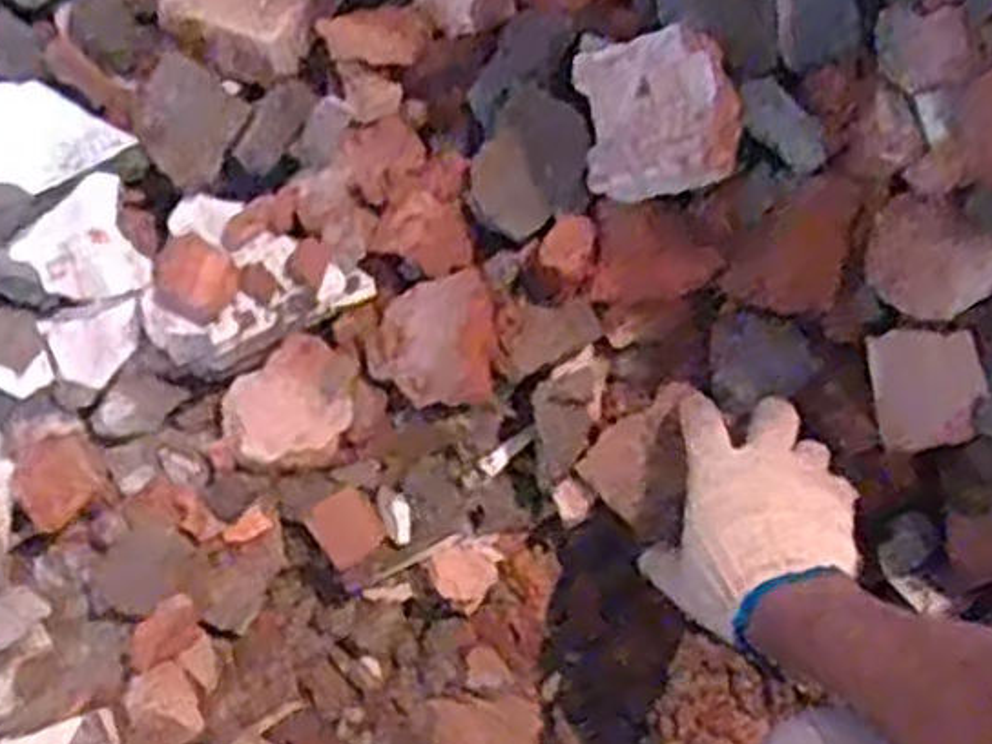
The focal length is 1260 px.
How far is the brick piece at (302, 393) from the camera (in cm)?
80.8
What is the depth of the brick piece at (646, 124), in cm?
77.0
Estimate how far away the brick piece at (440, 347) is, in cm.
80.1
